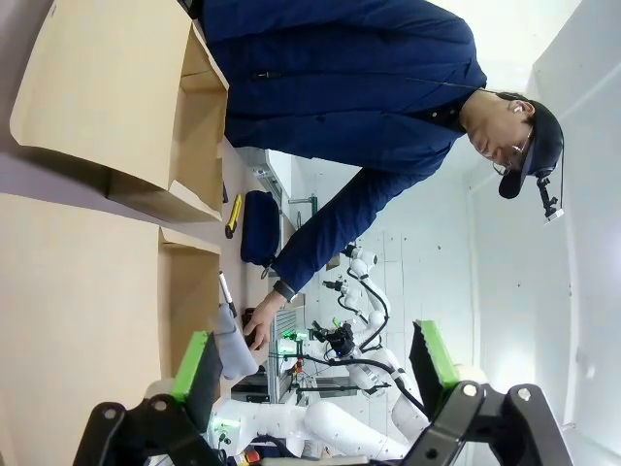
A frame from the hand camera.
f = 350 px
The camera sees the spot at x=591, y=102 at a depth of 1.58 meters.
Going straight from the spot at x=500, y=324 to the spot at x=496, y=321 covers 0.07 meters.
Between the spot at x=475, y=307 and the spot at x=538, y=349, the distance is 1.26 meters.
In this image, the depth of the spot at x=496, y=321 is roughly 2.95 meters.
A straight line from the spot at x=591, y=102 to the spot at x=405, y=250 would be 2.48 meters long.
The camera sees the spot at x=500, y=324 at a depth of 2.89 meters.
In this image, the depth of the spot at x=405, y=250 is roughly 3.73 meters.
The spot at x=318, y=28 is at a depth of 0.57 meters.
